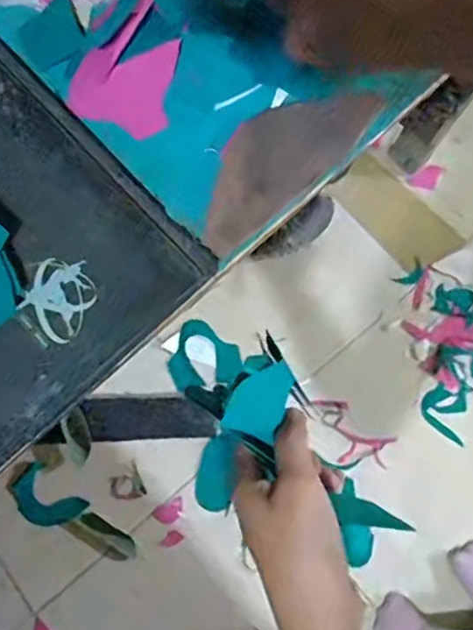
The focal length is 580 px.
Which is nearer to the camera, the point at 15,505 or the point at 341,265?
the point at 15,505

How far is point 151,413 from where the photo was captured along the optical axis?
3.104ft

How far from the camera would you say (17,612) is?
0.887m

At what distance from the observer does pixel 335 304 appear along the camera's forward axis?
39.35 inches

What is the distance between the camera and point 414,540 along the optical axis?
93.0 cm

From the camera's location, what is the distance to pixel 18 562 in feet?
2.949

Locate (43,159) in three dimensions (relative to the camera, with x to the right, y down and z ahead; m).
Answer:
(-0.127, -0.103, 0.365)

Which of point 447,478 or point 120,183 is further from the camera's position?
point 447,478

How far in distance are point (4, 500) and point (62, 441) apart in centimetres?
12.8

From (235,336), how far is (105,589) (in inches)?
17.22

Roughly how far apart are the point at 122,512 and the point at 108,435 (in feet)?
0.386

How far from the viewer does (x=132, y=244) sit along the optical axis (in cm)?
35.3

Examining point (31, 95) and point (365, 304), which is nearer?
point (31, 95)

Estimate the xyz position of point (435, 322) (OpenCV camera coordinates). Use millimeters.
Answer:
(335, 11, 1009)

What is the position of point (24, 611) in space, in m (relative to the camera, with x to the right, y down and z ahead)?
(-0.325, 0.451, 0.888)

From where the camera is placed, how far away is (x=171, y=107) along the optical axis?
38.8 cm

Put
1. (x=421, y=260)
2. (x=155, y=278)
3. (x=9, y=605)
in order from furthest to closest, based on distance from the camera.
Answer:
1. (x=421, y=260)
2. (x=9, y=605)
3. (x=155, y=278)

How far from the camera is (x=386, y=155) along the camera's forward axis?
3.402 ft

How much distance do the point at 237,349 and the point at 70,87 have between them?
637mm

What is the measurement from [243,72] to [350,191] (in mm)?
676

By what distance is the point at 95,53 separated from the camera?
383 mm

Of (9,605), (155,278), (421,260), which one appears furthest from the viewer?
(421,260)

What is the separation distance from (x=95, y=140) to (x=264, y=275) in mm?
605
